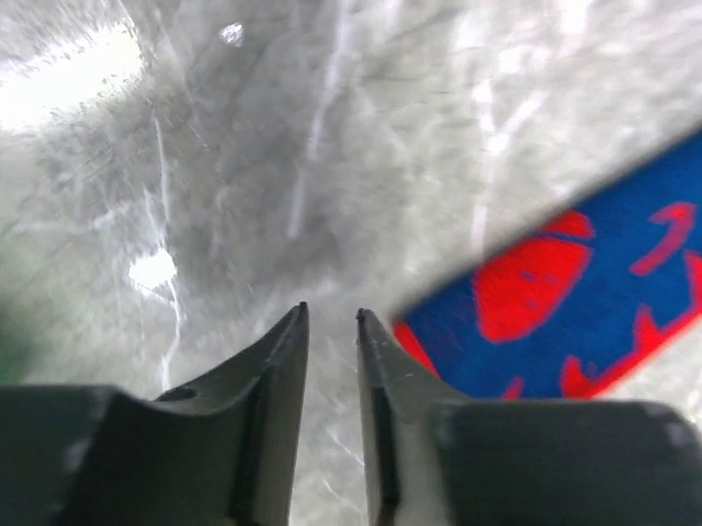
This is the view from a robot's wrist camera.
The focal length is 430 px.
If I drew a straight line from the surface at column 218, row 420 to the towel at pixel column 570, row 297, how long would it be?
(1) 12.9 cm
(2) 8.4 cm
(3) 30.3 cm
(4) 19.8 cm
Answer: 4
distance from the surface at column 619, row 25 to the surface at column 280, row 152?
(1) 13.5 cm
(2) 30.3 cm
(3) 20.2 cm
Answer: 1
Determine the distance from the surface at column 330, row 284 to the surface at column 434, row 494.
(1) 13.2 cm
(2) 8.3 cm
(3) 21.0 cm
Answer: 1
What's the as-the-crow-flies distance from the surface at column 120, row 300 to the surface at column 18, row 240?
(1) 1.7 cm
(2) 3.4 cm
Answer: 2
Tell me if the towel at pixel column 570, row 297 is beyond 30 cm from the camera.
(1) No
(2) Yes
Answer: 1
